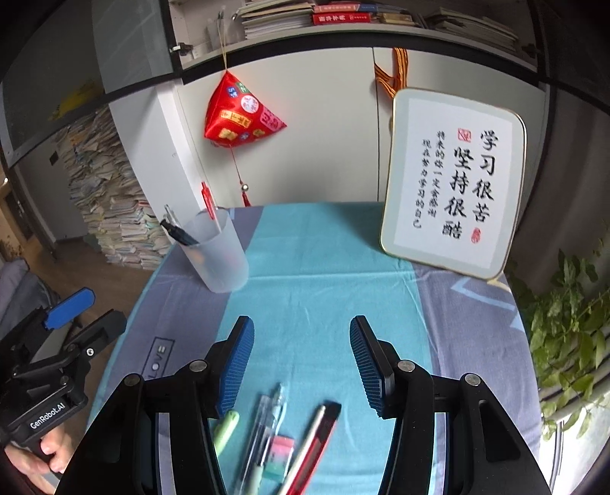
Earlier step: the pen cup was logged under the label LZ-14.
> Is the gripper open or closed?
The gripper is open.
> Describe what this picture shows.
A black gripper with blue pads reaches over a table with a blue and grey cloth, where there are some stationery items, a cup of pens and a framed sign with Chinese writing, with a red hanging ornament behind and a green plant to the right.
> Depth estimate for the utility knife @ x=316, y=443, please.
16.4 cm
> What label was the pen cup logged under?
LZ-14
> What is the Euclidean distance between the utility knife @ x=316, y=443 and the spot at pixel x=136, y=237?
125.1 cm
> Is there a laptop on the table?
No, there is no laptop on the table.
